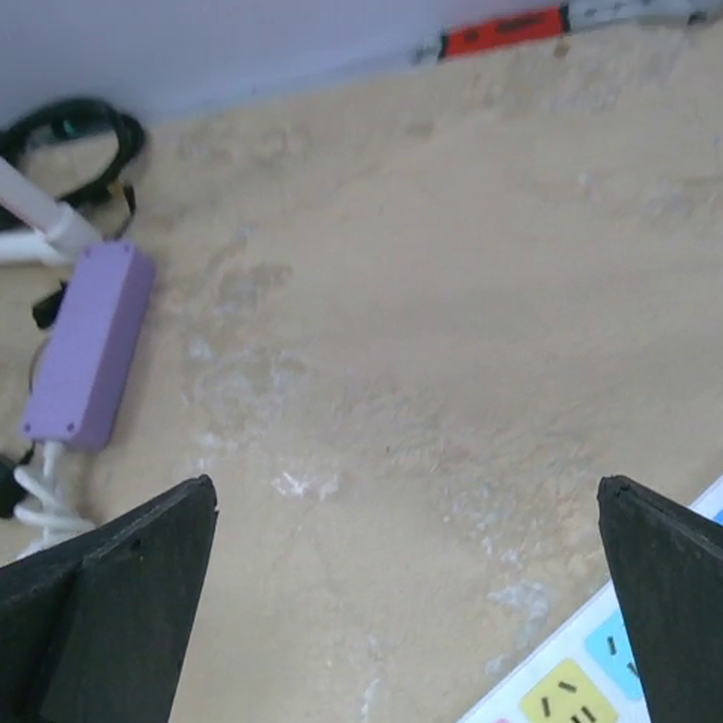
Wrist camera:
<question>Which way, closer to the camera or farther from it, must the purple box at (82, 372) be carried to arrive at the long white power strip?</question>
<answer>closer</answer>
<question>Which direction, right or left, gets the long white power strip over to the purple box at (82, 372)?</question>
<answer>left</answer>
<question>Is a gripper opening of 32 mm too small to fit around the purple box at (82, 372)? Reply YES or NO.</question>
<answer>YES.</answer>
